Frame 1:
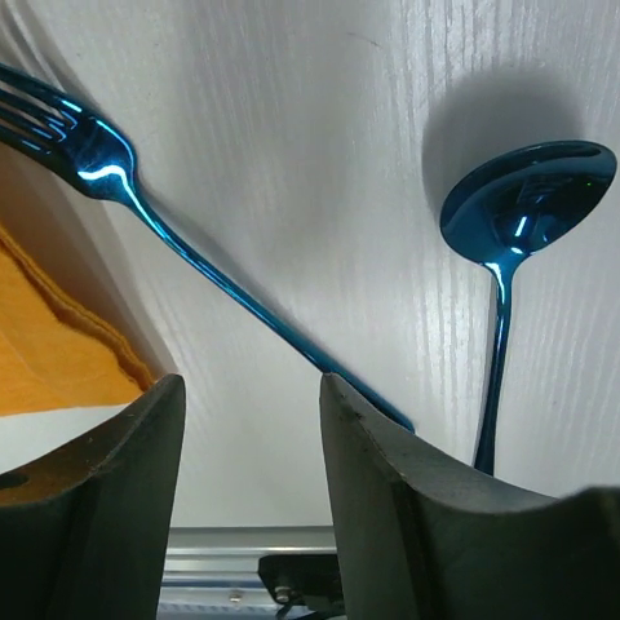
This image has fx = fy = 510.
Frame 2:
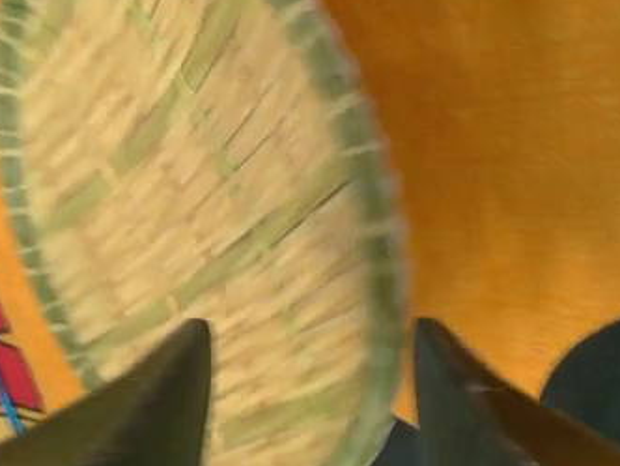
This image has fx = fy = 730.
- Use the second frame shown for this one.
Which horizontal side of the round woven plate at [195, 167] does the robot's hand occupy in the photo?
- Right
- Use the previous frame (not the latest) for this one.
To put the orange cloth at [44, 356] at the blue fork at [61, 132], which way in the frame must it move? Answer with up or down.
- Up
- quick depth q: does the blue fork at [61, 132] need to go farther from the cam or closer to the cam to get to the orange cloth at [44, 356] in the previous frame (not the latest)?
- Farther
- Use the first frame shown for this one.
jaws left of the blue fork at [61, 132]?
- No
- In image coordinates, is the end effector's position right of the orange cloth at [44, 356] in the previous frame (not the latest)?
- Yes
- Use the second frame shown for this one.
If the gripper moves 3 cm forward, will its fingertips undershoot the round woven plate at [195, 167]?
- Yes
